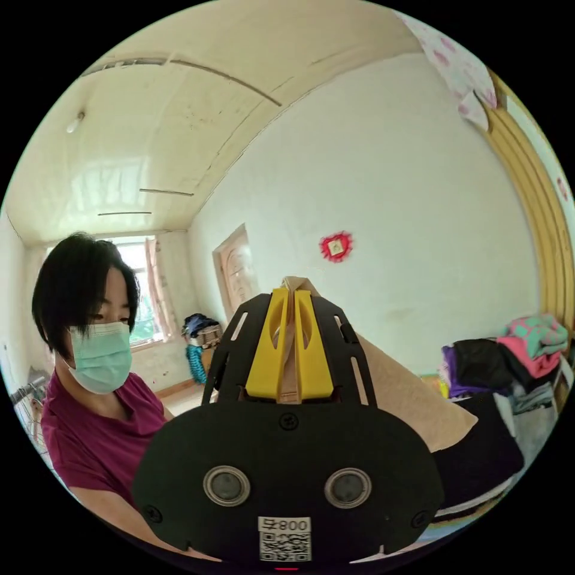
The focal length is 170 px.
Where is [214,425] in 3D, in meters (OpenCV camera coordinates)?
(-0.025, 0.042, 0.041)

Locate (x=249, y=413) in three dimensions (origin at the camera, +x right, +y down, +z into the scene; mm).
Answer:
(-13, 39, 46)

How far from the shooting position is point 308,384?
0.204 feet

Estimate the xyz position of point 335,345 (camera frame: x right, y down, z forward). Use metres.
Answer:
(0.021, 0.025, 0.076)

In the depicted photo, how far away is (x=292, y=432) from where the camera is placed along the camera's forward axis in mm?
42

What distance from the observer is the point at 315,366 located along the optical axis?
0.07 m

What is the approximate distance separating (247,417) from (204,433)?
0.01 meters

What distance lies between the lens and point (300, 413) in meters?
0.05

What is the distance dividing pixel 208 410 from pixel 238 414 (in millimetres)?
11

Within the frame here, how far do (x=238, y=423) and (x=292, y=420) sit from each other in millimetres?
18

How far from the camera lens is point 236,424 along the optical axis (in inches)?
1.66

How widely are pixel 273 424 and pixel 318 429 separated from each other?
1.4 centimetres

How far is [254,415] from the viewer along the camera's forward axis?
0.04 meters

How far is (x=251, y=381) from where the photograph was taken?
62 mm

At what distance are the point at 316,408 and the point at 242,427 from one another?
0.03 meters

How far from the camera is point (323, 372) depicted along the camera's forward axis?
66 mm

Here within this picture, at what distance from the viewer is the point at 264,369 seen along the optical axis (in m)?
0.07
